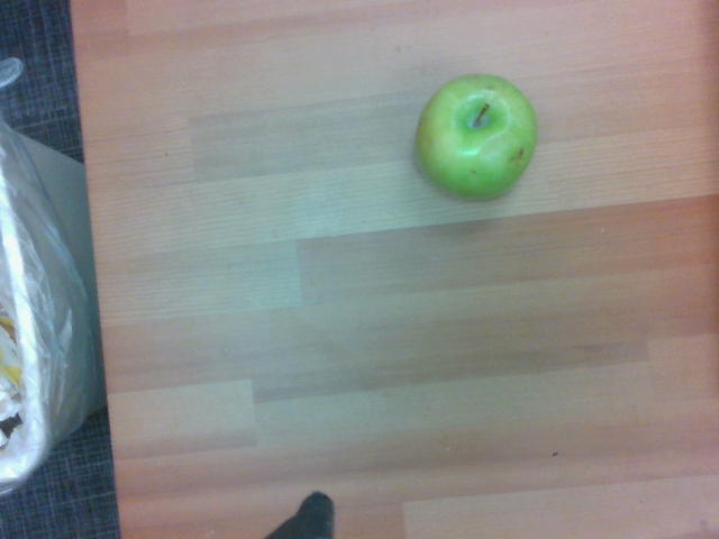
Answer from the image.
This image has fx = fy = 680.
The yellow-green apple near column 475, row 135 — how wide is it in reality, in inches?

2.6 inches.

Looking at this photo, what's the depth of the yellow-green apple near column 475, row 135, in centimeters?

36.9 centimeters.

